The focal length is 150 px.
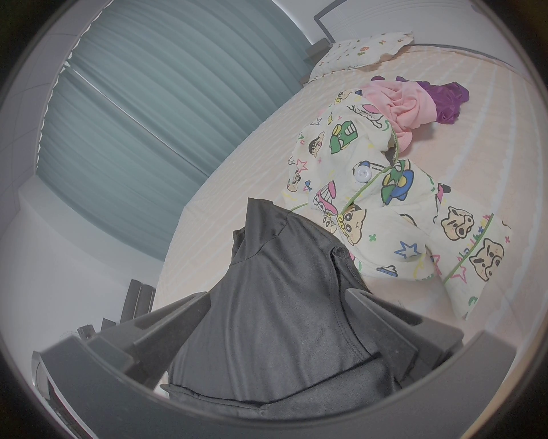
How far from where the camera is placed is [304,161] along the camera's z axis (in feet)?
0.81

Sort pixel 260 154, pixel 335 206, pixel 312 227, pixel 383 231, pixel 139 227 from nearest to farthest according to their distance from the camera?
pixel 383 231 → pixel 335 206 → pixel 312 227 → pixel 260 154 → pixel 139 227

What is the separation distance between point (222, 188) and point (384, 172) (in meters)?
0.69

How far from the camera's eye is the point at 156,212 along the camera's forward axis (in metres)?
1.57

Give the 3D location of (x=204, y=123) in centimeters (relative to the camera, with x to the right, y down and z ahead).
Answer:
(-65.1, -90.1, 115.8)

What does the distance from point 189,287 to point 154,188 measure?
1581mm

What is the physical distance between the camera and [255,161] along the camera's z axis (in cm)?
58.9

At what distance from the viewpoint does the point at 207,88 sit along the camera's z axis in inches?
38.43

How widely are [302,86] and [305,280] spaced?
174.1 cm

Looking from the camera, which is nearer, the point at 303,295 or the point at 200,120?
the point at 303,295

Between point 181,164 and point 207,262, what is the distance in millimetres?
1382

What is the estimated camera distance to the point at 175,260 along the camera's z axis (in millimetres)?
665

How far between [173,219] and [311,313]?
2.04 metres

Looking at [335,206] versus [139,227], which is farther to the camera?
[139,227]

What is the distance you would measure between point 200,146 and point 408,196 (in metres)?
1.60

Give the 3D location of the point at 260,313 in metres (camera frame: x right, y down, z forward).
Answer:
(-0.021, 0.146, 0.208)

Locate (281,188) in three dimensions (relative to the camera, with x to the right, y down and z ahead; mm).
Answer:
(18, -76, 354)

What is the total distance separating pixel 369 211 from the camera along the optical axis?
12.1cm

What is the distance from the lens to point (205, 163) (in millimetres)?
1388

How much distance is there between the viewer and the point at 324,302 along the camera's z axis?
0.16 meters

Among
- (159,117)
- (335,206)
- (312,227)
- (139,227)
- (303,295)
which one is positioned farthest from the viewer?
(139,227)

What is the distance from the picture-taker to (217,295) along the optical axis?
0.29 meters

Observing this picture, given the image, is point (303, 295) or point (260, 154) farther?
point (260, 154)
